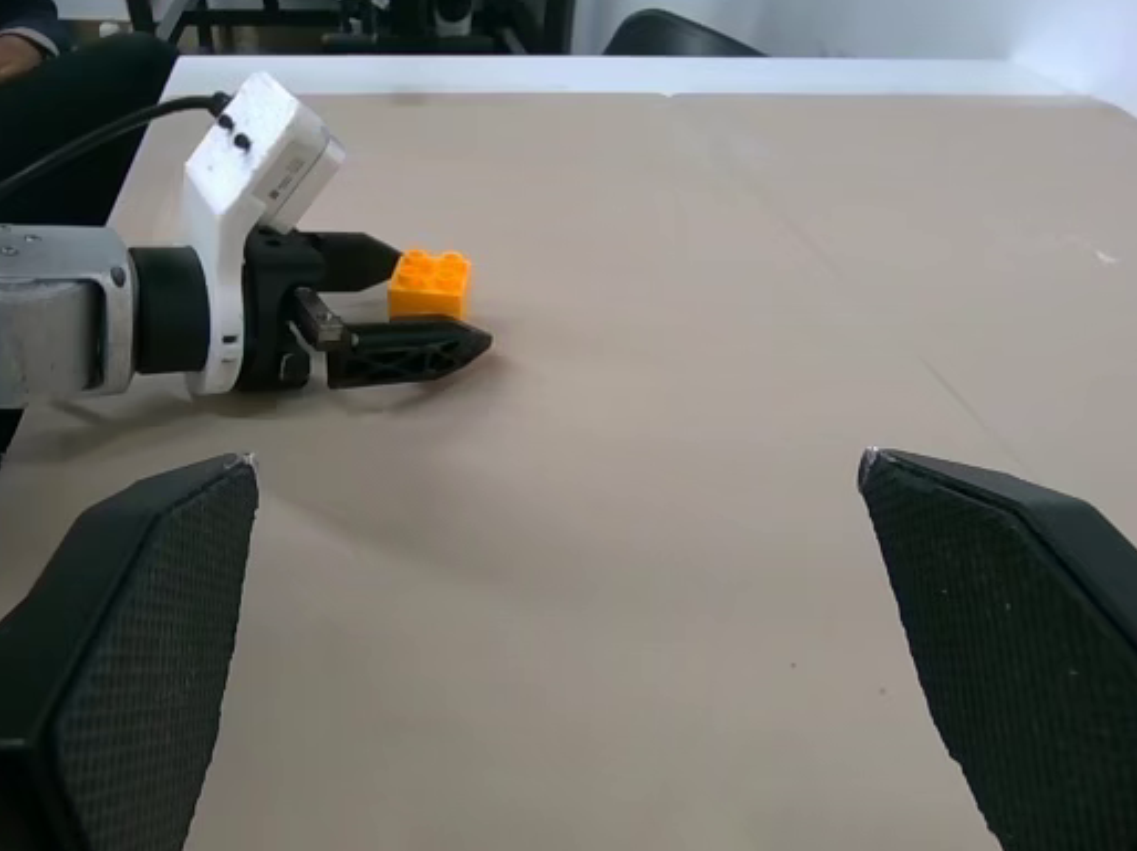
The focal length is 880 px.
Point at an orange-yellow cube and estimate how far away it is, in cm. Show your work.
Pixel: (428, 281)
Edge pixels: (390, 283), (467, 286)
Size in the image = sqrt((467 - 390)^2 + (286 - 283)^2) = 77 px
Actual size: about 3.3 cm
Distance from the camera = focal length * actual size / size in the image = 880 * 3.3 / 77 = 37.7 cm
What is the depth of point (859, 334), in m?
0.406
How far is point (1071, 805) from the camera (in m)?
0.067
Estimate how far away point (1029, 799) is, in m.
0.072
